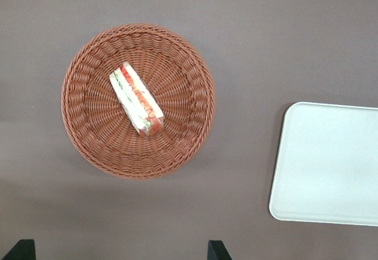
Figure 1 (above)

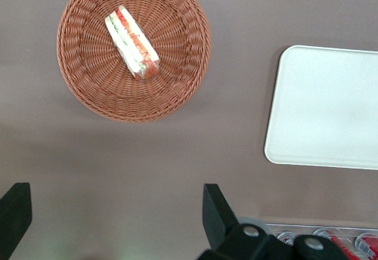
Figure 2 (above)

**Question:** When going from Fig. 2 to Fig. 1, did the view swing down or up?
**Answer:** up

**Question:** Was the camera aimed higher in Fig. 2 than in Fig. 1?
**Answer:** no

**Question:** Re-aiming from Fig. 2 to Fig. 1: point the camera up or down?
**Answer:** up

